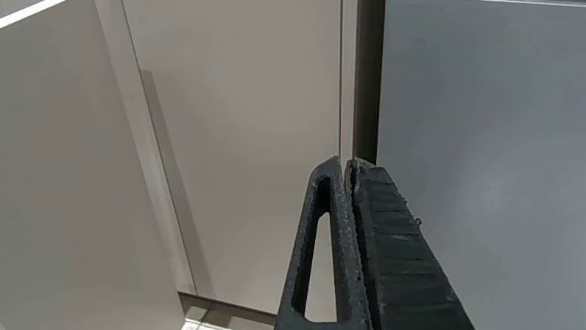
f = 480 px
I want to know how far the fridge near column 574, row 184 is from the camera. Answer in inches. 19 in
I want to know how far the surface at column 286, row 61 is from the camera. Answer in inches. 25 in
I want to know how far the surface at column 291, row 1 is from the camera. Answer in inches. 23 in
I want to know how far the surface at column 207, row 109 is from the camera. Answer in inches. 28 in
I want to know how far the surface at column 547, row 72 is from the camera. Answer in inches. 17 in
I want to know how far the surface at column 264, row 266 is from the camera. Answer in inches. 34 in
